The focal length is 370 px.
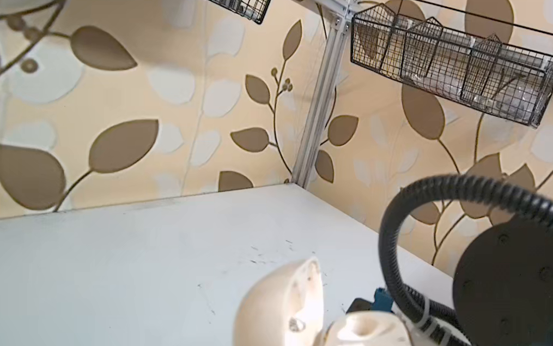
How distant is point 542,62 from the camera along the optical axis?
1.813ft

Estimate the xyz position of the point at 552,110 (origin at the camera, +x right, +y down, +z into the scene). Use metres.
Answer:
(0.508, -0.111, 0.578)

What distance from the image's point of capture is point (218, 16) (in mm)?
683

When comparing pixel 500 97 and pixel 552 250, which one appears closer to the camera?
pixel 552 250

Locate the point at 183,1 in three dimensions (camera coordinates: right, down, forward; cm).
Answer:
(-13.3, -24.8, 63.5)

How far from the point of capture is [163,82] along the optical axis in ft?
2.173

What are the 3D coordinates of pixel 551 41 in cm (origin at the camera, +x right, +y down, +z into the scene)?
(49.5, -22.7, 56.9)

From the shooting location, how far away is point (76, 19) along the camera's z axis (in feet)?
1.834

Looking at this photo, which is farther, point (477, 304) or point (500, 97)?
point (500, 97)

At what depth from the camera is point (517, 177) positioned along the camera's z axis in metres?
0.624

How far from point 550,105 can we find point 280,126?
0.574 m

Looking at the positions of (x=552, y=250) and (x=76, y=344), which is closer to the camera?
(x=552, y=250)

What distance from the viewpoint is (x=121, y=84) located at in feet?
2.046

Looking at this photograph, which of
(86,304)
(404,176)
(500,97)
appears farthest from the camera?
(404,176)

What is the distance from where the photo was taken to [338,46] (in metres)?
0.884

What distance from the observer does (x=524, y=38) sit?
59.9cm

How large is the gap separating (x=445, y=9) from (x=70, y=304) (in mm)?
759

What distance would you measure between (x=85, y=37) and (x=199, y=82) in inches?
6.98

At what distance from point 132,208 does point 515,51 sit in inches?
27.94

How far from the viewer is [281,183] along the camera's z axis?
37.84 inches

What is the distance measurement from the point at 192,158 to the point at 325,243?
29.3 centimetres

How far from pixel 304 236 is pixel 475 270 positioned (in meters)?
0.528

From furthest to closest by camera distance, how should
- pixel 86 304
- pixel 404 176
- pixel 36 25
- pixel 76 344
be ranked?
pixel 404 176, pixel 36 25, pixel 86 304, pixel 76 344
